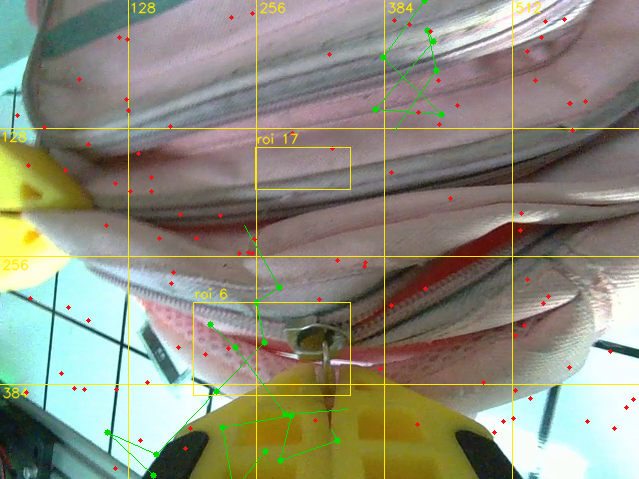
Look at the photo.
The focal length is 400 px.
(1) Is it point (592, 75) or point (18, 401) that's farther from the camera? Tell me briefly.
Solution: Point (18, 401) is deeper.
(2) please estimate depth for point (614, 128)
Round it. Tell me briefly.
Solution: About 4in.
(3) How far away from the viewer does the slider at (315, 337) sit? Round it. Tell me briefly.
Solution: It's about 4in away.
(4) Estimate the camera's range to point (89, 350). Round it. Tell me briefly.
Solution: Depth: 14in.
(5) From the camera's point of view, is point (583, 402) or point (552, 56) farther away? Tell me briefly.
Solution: Probably point (583, 402).
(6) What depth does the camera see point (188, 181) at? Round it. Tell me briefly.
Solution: I'd say 5in.
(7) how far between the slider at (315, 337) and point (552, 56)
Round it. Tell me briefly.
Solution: 4in
